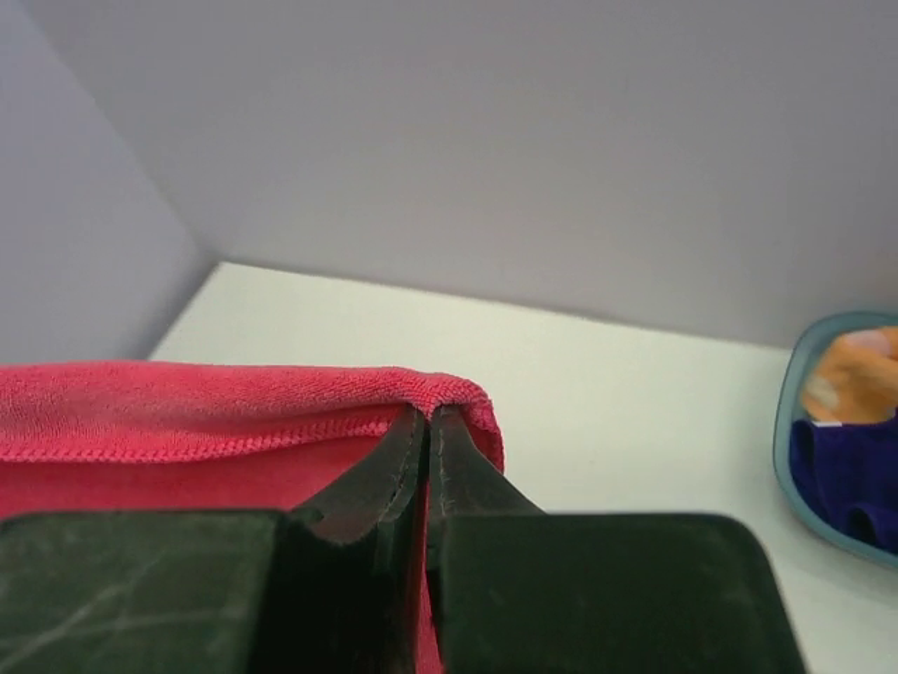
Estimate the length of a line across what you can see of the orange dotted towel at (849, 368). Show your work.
True size ≈ 8.7 cm
Opposite edges: (849, 334), (849, 423)
Size in pixels = 423 − 334 = 89 px
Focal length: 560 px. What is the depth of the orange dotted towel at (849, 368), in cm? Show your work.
Depth = focal length × true size / size in pixels = 560 × 8.7 / 89 = 54.7 cm
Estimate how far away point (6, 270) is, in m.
0.643
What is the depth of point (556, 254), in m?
0.651
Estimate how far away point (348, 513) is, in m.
0.076
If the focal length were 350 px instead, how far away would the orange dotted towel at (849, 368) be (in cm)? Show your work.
Depth = focal length × true size / size in pixels = 350 × 8.7 / 89 = 34.2 cm
